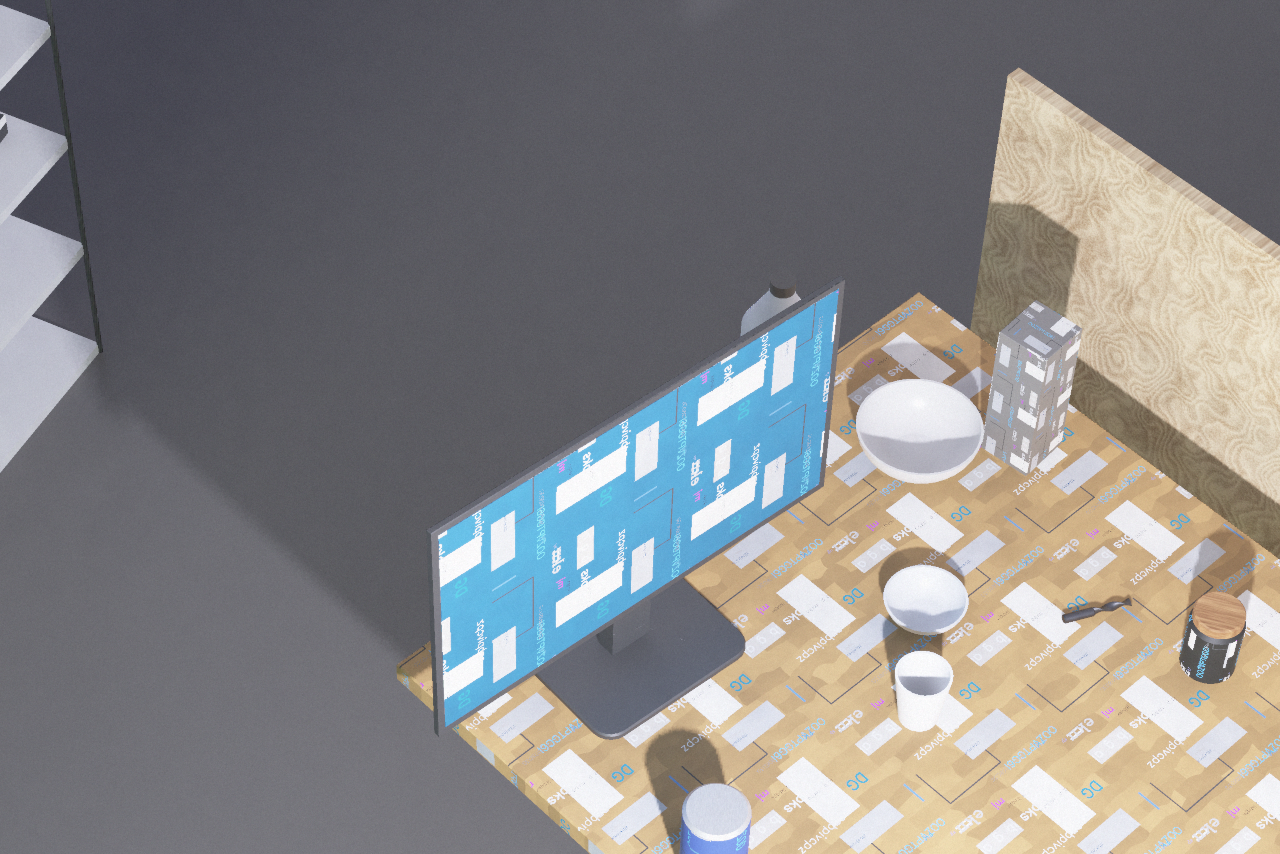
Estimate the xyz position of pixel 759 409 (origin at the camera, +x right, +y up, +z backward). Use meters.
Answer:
(0.131, 0.019, -3.588)

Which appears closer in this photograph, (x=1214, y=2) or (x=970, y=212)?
(x=970, y=212)

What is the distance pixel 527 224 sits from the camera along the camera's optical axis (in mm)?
5193

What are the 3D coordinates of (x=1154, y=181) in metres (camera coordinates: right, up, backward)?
(0.611, 0.292, -3.884)

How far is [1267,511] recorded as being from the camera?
159.72 inches

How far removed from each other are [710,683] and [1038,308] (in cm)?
59.0

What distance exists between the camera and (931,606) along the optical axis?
12.455 ft

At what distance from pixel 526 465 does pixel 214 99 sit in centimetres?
94.0

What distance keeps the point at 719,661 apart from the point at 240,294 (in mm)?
1597

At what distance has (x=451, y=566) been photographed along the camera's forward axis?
335.6 cm

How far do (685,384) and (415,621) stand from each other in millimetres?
1315

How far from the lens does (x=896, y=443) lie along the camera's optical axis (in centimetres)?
395.9

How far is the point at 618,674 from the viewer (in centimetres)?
371.4

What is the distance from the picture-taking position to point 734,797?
3486 mm

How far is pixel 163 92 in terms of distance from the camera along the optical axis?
537.2 centimetres

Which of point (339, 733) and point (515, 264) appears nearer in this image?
point (339, 733)

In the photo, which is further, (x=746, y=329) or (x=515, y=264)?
(x=515, y=264)
